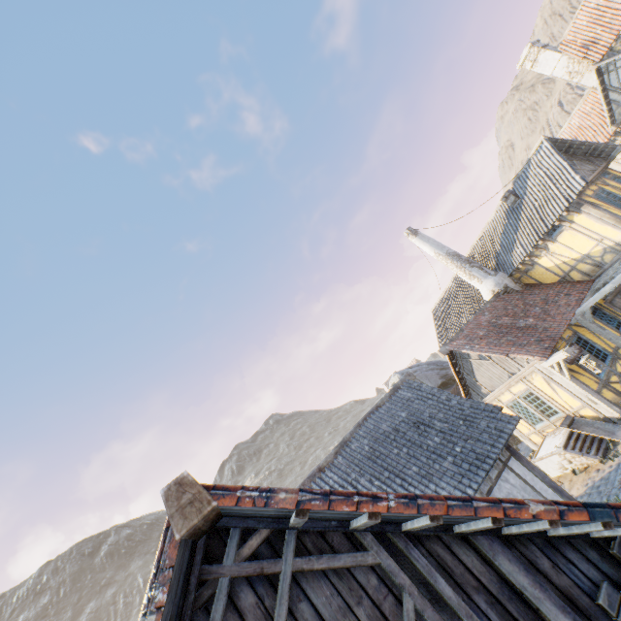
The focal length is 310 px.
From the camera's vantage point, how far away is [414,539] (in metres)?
2.66

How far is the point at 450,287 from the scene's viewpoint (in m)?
23.1

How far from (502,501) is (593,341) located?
14262 mm

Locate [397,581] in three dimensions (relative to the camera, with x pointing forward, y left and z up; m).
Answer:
(2.44, -0.68, -2.13)

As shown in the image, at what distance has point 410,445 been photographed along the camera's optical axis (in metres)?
9.10

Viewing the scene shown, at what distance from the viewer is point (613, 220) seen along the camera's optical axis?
509 inches

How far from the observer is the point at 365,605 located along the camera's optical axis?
2.36 metres

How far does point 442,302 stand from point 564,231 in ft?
33.9

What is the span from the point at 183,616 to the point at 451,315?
22938 mm

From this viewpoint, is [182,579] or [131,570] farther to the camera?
[131,570]

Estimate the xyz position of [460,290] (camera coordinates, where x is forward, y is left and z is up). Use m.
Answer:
(21.67, -10.46, 1.39)

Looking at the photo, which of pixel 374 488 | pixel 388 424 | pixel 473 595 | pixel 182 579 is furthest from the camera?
pixel 388 424

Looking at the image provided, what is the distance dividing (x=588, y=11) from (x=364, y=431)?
27.7 m

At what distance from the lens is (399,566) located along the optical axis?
2531 millimetres

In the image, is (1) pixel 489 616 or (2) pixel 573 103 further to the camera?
(2) pixel 573 103

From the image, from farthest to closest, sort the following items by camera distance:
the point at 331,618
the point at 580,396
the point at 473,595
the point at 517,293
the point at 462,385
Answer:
1. the point at 517,293
2. the point at 462,385
3. the point at 580,396
4. the point at 473,595
5. the point at 331,618

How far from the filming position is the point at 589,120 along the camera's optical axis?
21.1m

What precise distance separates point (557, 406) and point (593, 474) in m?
2.63

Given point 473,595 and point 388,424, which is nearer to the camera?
point 473,595

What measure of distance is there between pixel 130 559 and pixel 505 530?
337ft

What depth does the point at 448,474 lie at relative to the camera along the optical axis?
7.94 m

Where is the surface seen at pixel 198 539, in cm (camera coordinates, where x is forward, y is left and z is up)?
(241, 87, -178)

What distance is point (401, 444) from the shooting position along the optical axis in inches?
363
